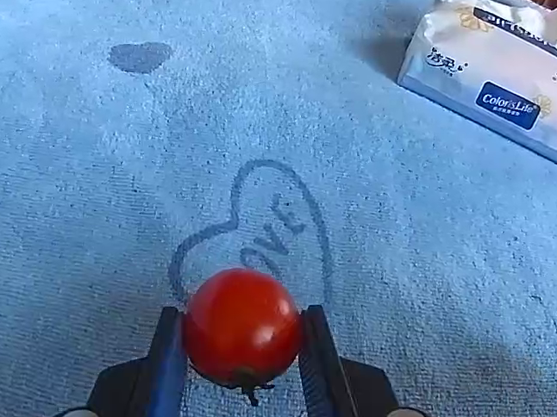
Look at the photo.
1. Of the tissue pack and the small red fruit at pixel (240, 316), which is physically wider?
tissue pack
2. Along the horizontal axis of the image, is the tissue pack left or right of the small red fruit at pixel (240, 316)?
right
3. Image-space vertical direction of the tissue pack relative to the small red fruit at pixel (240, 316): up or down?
up
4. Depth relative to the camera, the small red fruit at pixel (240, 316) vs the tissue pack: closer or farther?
closer
